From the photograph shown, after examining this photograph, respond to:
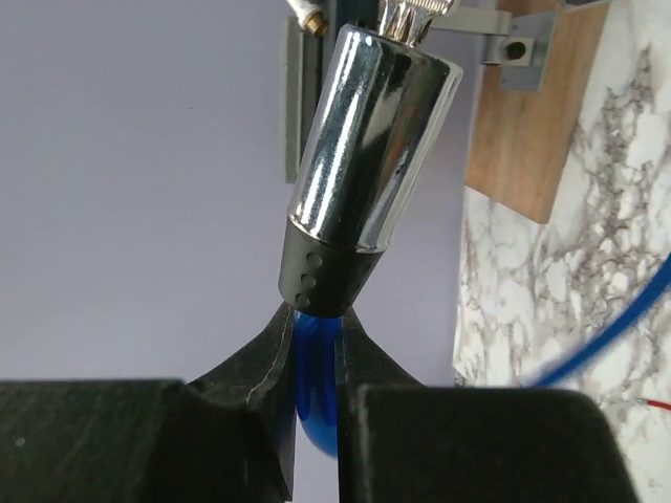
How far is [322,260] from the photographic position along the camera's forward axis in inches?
3.86

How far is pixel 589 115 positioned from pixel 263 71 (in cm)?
47.7

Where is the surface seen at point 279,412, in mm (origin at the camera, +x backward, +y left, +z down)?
(-84, 12, 32)

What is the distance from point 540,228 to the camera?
1.949 ft

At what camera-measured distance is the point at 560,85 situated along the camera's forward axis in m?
0.528

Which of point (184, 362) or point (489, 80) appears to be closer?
point (489, 80)

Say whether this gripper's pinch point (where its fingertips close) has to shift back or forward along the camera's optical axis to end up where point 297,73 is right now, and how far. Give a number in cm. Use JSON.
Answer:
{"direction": "forward", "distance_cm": 33.8}

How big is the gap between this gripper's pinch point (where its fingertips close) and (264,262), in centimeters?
60.4

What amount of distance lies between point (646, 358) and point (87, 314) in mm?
813

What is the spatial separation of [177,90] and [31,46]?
0.665ft

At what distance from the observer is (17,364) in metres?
0.700

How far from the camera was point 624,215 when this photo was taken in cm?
46.2

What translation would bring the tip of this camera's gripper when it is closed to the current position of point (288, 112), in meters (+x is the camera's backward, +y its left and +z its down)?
(-0.356, 0.055, -0.196)

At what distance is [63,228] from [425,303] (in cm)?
66.4

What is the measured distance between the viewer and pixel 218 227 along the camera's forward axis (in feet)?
2.329

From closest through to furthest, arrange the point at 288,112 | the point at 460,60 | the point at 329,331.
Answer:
1. the point at 329,331
2. the point at 288,112
3. the point at 460,60

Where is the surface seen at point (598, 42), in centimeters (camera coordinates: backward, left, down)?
(-48.3, -30.9, -25.5)

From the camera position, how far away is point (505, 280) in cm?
67.9

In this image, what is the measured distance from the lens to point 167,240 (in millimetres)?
699

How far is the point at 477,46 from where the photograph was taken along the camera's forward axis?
2.376ft

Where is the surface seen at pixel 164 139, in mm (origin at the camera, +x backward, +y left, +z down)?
(-658, 281, -188)

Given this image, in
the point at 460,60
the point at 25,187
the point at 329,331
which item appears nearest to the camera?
the point at 329,331

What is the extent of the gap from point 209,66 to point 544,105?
1.649 ft

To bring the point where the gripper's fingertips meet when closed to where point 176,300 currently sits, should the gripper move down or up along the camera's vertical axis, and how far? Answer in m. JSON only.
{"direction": "down", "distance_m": 0.059}

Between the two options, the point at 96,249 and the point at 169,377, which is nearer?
the point at 96,249

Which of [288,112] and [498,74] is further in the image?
[498,74]

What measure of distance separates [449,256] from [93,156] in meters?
0.656
